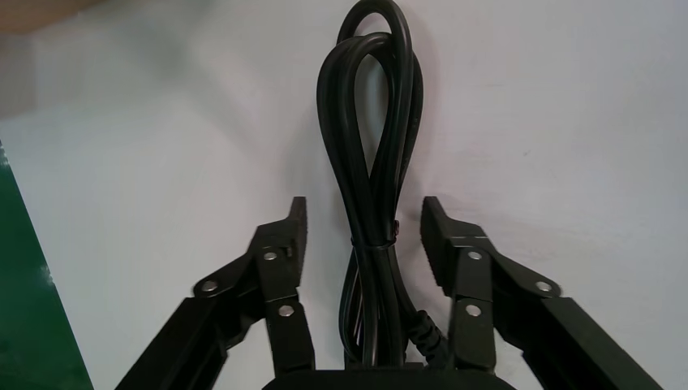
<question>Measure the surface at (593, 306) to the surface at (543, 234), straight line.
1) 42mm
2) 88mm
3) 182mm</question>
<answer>1</answer>
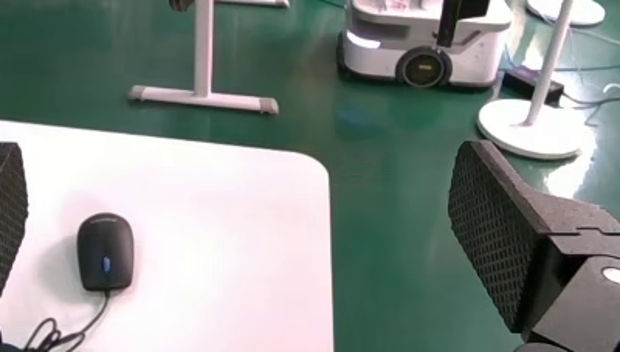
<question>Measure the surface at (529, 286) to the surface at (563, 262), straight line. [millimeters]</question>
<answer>12mm</answer>
